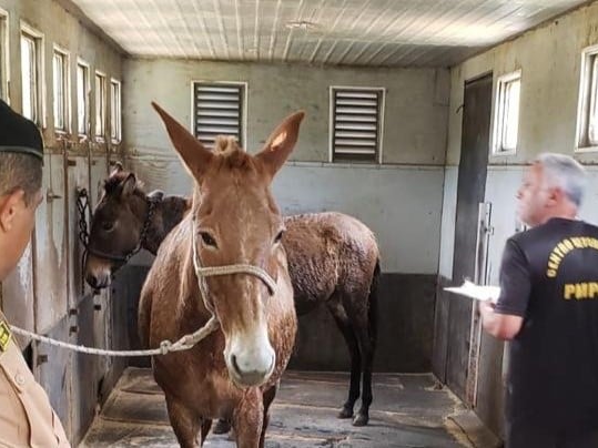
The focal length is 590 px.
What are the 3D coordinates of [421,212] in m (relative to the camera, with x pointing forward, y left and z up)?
(5.29, -1.11, 0.11)

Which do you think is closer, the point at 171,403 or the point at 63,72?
the point at 171,403

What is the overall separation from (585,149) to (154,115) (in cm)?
356

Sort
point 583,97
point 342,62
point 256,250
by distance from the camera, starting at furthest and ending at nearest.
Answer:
point 342,62 > point 583,97 > point 256,250

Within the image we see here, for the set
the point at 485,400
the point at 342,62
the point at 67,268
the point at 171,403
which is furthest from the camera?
the point at 342,62

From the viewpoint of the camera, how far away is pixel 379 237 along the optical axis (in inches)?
210

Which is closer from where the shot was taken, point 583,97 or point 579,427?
point 579,427

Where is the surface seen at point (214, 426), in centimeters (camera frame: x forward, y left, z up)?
(397, 56, -136)

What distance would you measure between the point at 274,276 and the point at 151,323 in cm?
82

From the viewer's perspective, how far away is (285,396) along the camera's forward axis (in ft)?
15.2

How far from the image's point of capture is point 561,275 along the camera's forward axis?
5.82ft

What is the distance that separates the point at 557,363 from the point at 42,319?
233 centimetres

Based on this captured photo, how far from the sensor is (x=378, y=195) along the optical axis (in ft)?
17.4

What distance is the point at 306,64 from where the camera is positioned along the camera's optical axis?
16.9 ft

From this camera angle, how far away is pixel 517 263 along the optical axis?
5.90 ft

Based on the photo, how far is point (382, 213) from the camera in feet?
17.4

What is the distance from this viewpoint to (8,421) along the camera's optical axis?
32.2 inches

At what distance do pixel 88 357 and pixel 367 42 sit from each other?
9.26ft

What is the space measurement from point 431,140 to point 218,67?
1.98 m

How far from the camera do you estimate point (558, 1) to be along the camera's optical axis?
2861 mm

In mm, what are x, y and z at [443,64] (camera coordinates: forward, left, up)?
(5027, -1244, 1373)

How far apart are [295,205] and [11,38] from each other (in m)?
3.08

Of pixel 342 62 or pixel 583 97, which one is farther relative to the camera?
pixel 342 62
